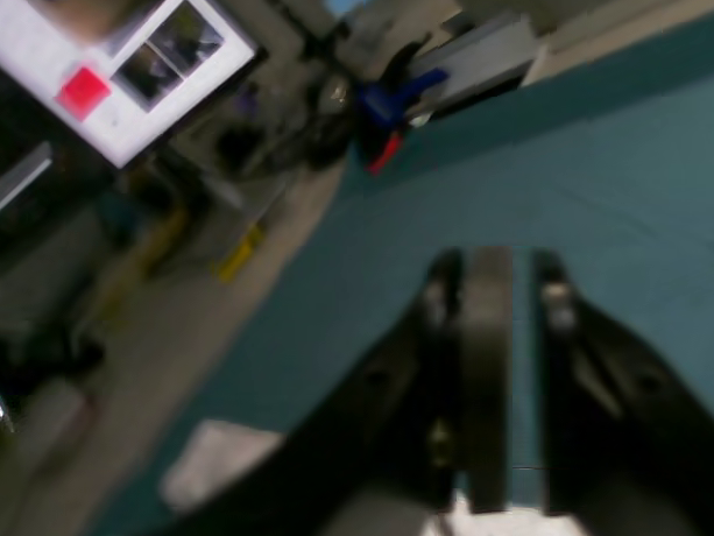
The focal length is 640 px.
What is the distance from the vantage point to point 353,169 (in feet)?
2.666

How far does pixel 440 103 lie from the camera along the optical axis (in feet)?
2.478

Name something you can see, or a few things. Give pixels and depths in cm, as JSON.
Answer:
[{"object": "monitor", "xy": [83, 48], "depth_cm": 89.8}]

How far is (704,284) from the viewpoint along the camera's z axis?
0.322 meters

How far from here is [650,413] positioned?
6.6cm

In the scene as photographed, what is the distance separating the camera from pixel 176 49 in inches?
33.26

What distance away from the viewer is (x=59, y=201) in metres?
1.068

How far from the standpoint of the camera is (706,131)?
15.78 inches

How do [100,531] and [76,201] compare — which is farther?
[76,201]

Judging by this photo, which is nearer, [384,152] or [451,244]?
[451,244]

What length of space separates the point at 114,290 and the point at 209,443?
27.85 inches

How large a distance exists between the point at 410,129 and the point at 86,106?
446mm

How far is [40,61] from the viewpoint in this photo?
0.933m

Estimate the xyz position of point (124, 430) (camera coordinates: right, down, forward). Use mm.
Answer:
(-245, 179, 773)

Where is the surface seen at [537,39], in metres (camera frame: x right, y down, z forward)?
(0.201, -0.257, 0.699)

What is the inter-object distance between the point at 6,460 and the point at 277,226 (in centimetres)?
49.0

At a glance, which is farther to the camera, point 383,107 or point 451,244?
point 383,107

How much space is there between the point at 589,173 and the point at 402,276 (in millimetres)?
185
